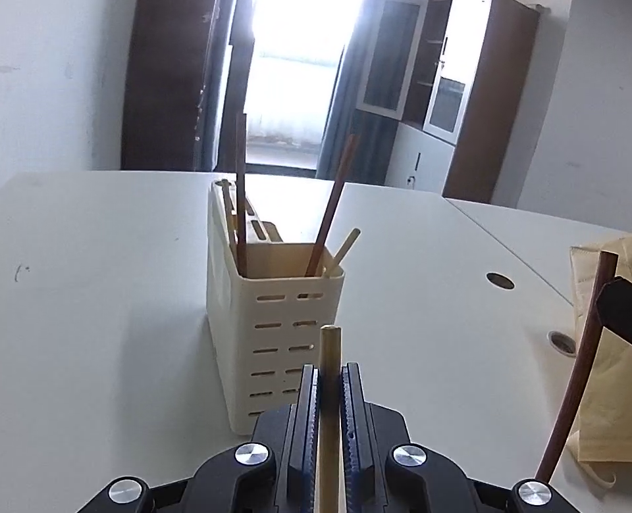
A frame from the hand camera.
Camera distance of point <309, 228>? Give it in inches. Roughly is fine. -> 28in.
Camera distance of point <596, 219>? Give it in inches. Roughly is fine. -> 94in.
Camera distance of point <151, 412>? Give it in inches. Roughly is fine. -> 13in.
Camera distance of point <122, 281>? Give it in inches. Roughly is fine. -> 19in.
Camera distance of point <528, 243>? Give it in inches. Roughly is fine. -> 36in.
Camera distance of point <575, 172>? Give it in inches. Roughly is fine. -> 86in.
